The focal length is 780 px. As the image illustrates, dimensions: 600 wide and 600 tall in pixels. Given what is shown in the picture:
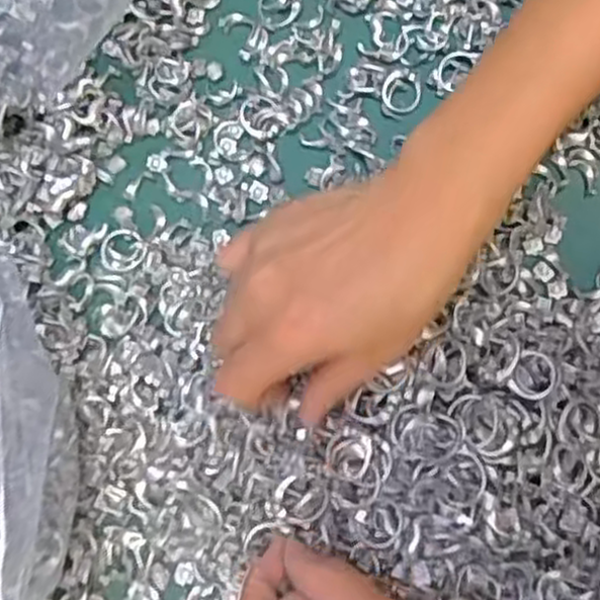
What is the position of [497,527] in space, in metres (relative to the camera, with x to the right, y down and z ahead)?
(0.081, 0.090, 0.327)

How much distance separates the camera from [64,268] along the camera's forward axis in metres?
0.406

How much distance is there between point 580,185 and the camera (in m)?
0.355

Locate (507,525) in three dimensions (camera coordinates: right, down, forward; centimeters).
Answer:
(8.5, 8.9, 32.7)

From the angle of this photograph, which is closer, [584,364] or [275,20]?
[584,364]

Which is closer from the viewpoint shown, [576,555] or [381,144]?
[576,555]

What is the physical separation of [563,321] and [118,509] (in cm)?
22.0

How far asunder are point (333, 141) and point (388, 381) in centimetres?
12.2

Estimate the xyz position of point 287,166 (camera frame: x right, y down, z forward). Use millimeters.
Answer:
(-6, -67, 389)

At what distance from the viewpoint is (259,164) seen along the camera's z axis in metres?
0.392

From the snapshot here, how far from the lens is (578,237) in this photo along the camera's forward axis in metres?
0.354

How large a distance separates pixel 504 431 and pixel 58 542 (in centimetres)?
18.5

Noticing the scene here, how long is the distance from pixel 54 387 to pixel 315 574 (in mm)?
143

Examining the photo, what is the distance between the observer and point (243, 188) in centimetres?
39.2

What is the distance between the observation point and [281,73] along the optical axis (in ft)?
1.292

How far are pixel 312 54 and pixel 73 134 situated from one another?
127mm

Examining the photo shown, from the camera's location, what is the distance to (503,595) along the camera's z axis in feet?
1.093

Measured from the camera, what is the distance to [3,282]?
0.400m

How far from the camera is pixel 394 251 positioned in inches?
11.18

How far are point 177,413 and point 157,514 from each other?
0.044 meters

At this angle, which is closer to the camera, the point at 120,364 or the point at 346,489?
the point at 346,489
